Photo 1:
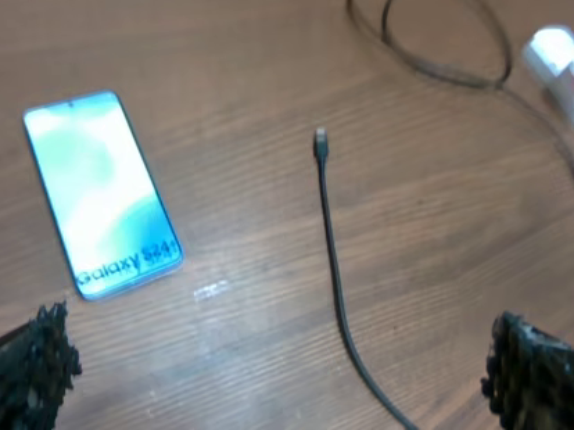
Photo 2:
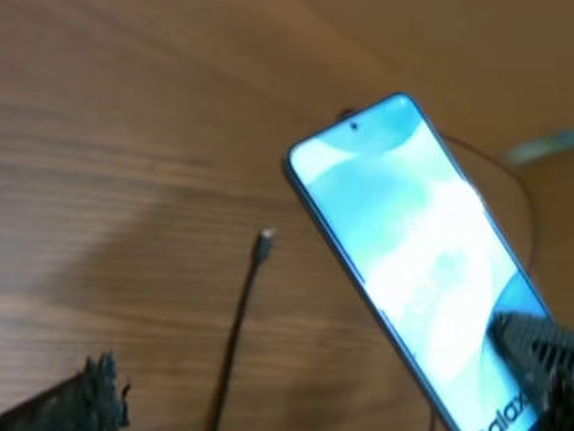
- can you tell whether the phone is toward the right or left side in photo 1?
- left
